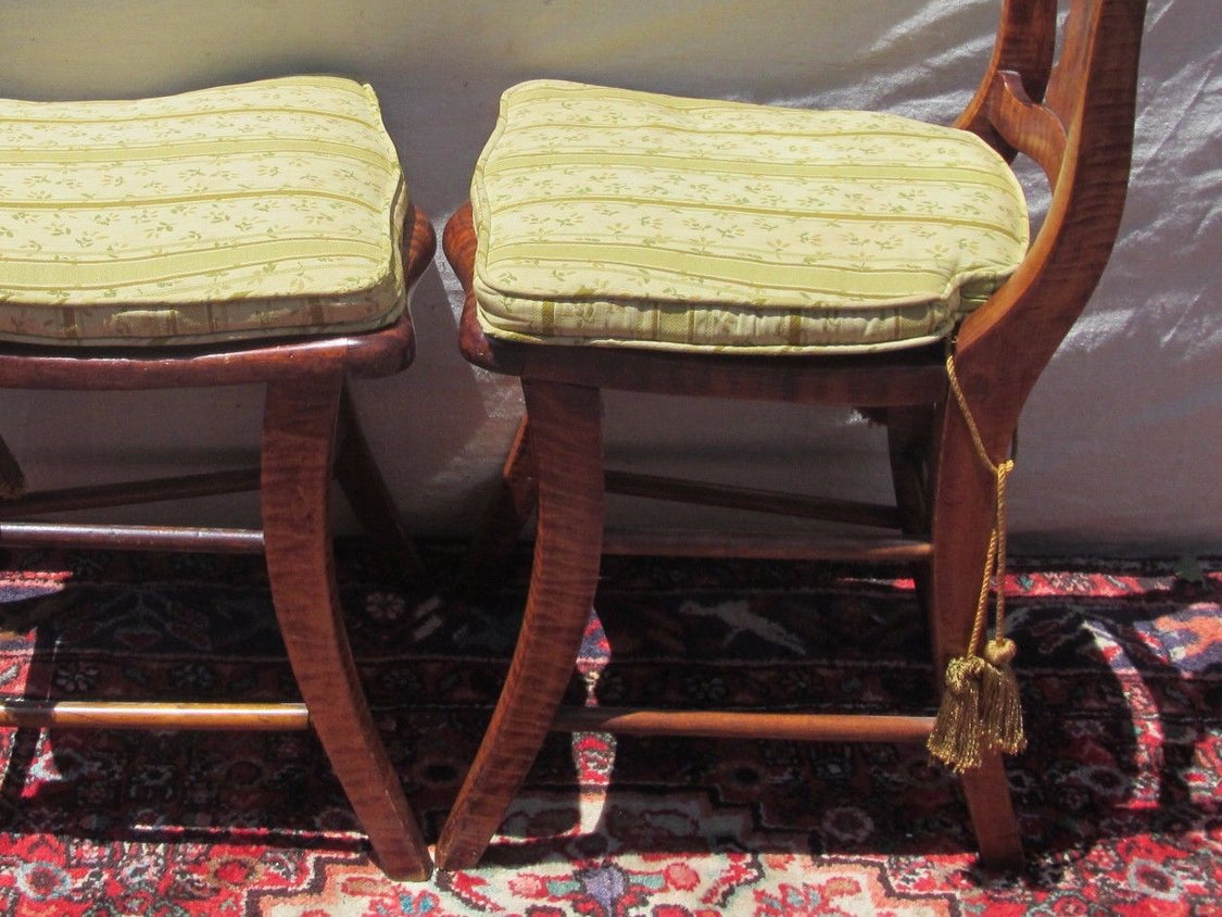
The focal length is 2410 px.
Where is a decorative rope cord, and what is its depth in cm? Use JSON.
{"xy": [986, 662], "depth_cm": 175.1}
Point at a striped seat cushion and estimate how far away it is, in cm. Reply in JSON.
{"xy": [731, 223], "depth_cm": 167.8}
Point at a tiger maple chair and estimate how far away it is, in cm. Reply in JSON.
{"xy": [829, 285], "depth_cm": 161.9}
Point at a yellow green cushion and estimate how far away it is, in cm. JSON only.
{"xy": [142, 214], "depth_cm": 169.2}
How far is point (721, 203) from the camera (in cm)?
170.3
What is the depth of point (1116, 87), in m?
1.573
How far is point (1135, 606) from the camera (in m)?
2.180
